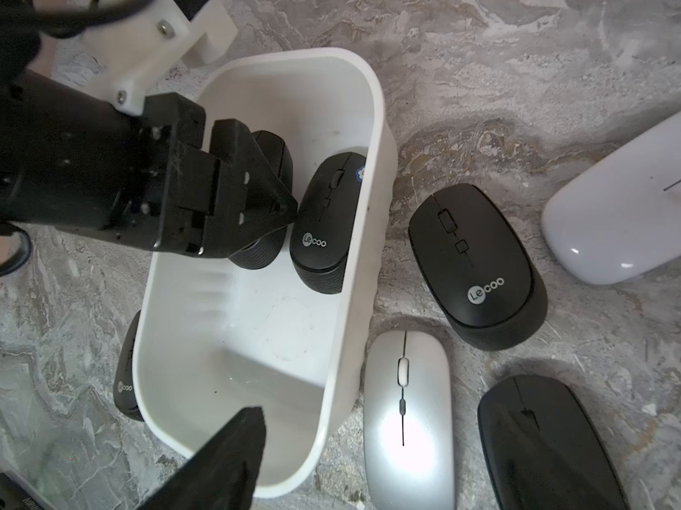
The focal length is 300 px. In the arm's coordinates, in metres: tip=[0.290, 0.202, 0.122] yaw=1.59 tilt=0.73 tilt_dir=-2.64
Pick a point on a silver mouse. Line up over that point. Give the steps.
Silver mouse: at (404, 405)
Spot straight below the gripper: (439, 368)
Offset right in the image ≈ -0.020 m
Offset up in the image ≈ -0.020 m
Image right, in the arm's axes = (cos(yaw), sin(yaw)) = (cos(1.59), sin(1.59)) = (-0.019, 1.000)
Image up, in the arm's axes = (-sin(yaw), cos(yaw)) = (-1.000, -0.019)
Move = offset right × image right + offset up × image up = -0.020 × (-0.019, 1.000) + (-0.020) × (-1.000, -0.019) = (0.020, -0.020) m
Target = tip + move = (0.290, 0.202) + (0.020, -0.020) = (0.310, 0.182) m
Distance to move = √(0.020² + (-0.020)²) = 0.028 m
Lined up before moving (within 0.02 m)? 0.028 ≥ 0.02, so no
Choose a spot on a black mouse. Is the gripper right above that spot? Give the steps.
Black mouse: at (258, 255)
Spot straight below the gripper: (439, 368)
Offset right in the image ≈ -0.134 m
Offset up in the image ≈ 0.070 m
Image right, in the arm's axes = (cos(yaw), sin(yaw)) = (cos(1.59), sin(1.59)) = (-0.019, 1.000)
Image up, in the arm's axes = (-sin(yaw), cos(yaw)) = (-1.000, -0.019)
Move = offset right × image right + offset up × image up = -0.134 × (-0.019, 1.000) + 0.070 × (-1.000, -0.019) = (-0.067, -0.135) m
Target = tip + move = (0.290, 0.202) + (-0.067, -0.135) = (0.223, 0.067) m
Distance to move = √((-0.067)² + (-0.135)²) = 0.151 m
Lined up (within 0.02 m)? 0.151 ≥ 0.02, so no
